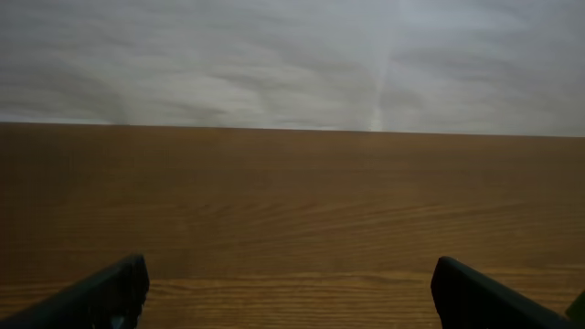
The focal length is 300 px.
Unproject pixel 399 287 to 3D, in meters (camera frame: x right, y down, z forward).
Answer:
(0.118, 0.126, 0.305)

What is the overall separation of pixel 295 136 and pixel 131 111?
1.122 feet

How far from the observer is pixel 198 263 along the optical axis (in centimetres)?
31.7

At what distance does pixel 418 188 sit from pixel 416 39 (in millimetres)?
305

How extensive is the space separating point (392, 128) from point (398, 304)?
18.14 inches

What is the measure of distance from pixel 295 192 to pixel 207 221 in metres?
0.135

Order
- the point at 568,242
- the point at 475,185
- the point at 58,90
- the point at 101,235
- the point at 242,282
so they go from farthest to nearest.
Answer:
1. the point at 58,90
2. the point at 475,185
3. the point at 568,242
4. the point at 101,235
5. the point at 242,282

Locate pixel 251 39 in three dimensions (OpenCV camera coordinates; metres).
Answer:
(-0.064, -0.236, 0.555)

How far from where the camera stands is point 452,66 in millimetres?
608

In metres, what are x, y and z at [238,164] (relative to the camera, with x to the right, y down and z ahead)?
(-0.081, -0.001, 0.503)

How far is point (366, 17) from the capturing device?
55.0 cm

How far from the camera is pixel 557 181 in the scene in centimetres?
52.0

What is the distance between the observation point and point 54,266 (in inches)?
11.83

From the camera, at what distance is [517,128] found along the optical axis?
0.695 m

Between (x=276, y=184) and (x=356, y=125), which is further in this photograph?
(x=356, y=125)

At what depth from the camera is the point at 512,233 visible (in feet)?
1.279

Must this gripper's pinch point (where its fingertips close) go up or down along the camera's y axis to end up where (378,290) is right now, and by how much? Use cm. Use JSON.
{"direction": "down", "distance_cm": 9.2}

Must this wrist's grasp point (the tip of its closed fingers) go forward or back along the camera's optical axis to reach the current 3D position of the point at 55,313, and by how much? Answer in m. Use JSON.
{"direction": "back", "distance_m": 0.032}

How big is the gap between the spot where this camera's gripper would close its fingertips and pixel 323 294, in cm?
22.0

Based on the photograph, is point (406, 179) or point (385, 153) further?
point (385, 153)

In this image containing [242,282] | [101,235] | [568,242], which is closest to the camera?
[242,282]

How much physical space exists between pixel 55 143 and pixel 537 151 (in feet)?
3.159

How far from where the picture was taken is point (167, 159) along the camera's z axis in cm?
50.4

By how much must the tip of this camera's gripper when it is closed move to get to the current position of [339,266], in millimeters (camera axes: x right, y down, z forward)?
(59, 75, 228)

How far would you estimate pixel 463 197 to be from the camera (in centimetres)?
45.8

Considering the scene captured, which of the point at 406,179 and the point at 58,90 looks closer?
the point at 406,179
